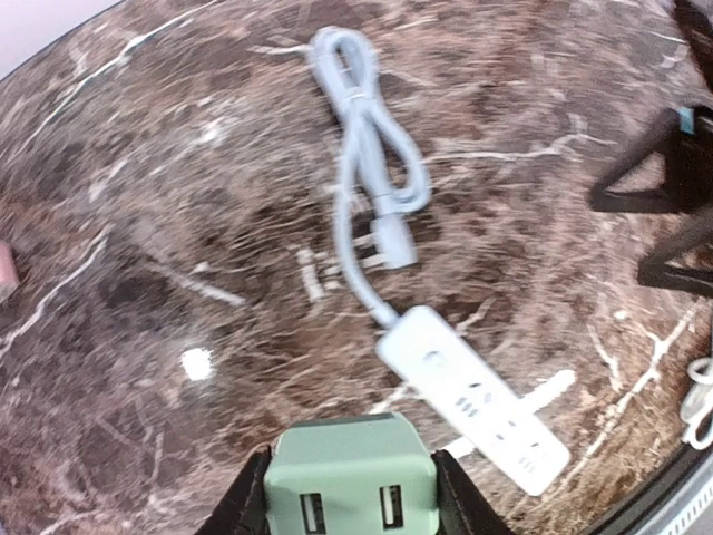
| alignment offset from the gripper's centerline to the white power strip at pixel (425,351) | right 47mm; down 60mm |
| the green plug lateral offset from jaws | left 2mm |
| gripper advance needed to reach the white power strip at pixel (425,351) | 136mm |
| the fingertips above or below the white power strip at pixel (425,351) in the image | below |
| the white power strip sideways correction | right 47mm |
